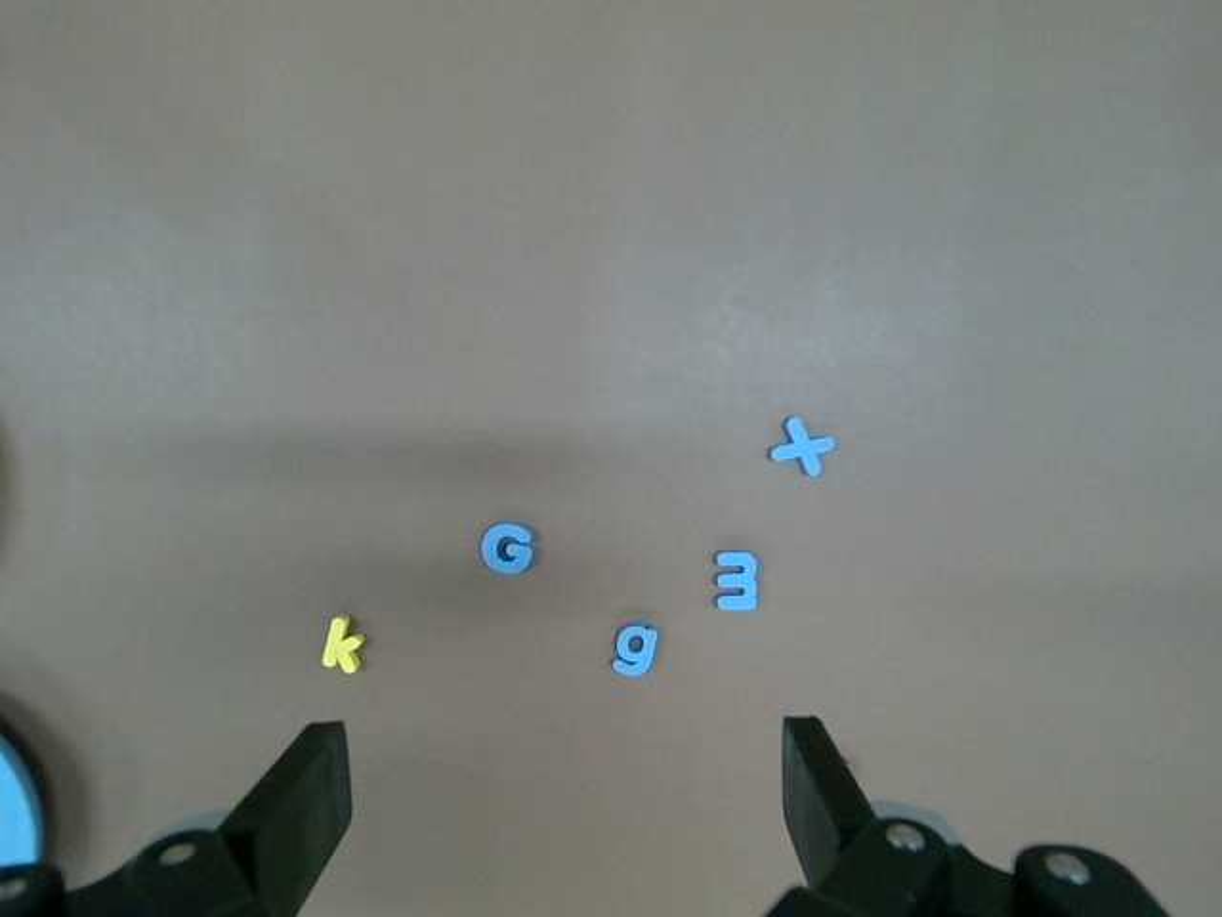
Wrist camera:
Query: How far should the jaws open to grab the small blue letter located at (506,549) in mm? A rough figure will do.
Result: 30 millimetres
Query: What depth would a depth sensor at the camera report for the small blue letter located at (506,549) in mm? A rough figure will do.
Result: 460 millimetres
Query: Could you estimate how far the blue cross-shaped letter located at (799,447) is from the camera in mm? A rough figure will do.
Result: 447 millimetres
